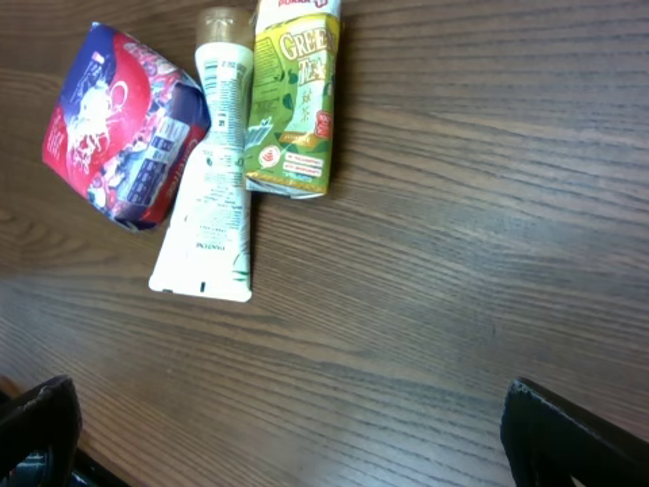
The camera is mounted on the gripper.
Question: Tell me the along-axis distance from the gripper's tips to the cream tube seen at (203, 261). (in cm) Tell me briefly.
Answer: Roughly 22.0 centimetres ahead of the tips.

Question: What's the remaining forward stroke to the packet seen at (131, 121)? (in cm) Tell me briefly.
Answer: About 26.9 centimetres.

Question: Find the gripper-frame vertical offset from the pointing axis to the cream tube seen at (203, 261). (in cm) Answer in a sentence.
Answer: The gripper should go 7.9 centimetres down.

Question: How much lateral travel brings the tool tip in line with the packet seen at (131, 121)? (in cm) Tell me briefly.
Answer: 12.1 centimetres to the left, approximately.

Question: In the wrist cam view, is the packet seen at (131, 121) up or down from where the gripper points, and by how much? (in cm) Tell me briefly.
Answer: Estimate: 1.6 centimetres up.

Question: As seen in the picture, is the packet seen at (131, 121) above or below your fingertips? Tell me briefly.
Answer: In the picture, the packet seen at (131, 121) is above the fingertips.

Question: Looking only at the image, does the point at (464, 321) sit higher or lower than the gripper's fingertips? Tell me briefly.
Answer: In the image, the point at (464, 321) appears higher than the gripper's fingertips.

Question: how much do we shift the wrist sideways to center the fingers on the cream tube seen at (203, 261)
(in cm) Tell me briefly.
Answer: Approximately 6.5 centimetres to the left.

